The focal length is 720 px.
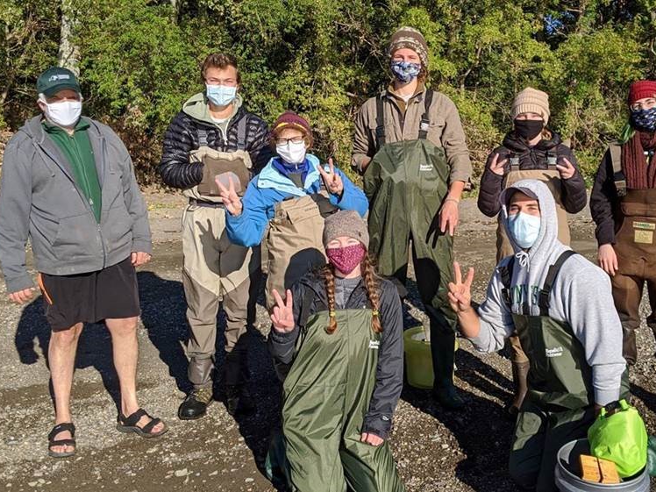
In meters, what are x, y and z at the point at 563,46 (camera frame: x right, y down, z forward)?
(5.43, -4.61, 16.44)

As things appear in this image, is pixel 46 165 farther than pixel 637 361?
No

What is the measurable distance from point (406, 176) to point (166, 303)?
3.90m

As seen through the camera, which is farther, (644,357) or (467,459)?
(644,357)

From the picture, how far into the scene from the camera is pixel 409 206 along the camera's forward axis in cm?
477

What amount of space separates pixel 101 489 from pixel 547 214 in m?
2.97

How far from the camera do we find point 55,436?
184 inches

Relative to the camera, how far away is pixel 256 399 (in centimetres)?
538

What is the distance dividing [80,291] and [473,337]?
2430 millimetres

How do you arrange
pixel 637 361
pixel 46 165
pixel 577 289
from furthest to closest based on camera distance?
pixel 637 361, pixel 46 165, pixel 577 289

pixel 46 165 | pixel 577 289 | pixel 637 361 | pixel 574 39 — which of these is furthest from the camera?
pixel 574 39

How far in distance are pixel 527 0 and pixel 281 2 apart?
554 centimetres

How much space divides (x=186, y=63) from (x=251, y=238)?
1139 centimetres

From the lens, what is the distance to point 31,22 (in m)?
15.9

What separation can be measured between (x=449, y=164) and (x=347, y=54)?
470 inches

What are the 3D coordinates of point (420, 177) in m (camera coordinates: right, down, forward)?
(0.62, -0.45, 4.78)

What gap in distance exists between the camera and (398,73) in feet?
15.7

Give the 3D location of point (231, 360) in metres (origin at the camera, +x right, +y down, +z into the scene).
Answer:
(-0.69, 0.82, 5.19)

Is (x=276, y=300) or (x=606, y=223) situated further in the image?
(x=606, y=223)

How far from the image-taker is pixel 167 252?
10219 millimetres

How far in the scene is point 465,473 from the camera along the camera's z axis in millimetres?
4245

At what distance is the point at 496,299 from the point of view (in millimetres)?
4146

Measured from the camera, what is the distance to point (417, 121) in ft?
15.9
